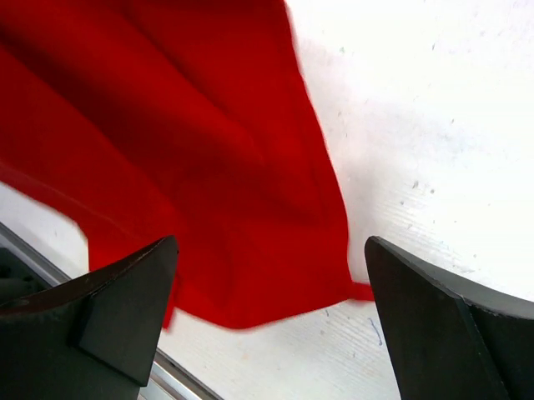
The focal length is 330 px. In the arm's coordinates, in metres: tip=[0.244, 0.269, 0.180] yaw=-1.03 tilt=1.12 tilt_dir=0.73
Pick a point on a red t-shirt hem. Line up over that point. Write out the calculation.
Red t-shirt hem: at (209, 192)
Where the gripper would land: (339, 259)
Offset right in the image ≈ -0.115 m
Offset up in the image ≈ 0.065 m
Image right, in the arm's axes = (cos(yaw), sin(yaw)) = (cos(-1.03), sin(-1.03)) = (0.515, -0.857)
Image up, in the arm's axes = (-sin(yaw), cos(yaw)) = (0.857, 0.515)
Move = offset right · image right + offset up · image up = -0.115 · (0.515, -0.857) + 0.065 · (0.857, 0.515) = (-0.004, 0.132) m
Goal = tip + move = (0.244, 0.269) + (-0.004, 0.132) = (0.240, 0.401) m
Distance to move = √((-0.004)² + 0.132²) = 0.132 m
Lined up before moving (within 0.02 m)? 0.132 ≥ 0.02, so no
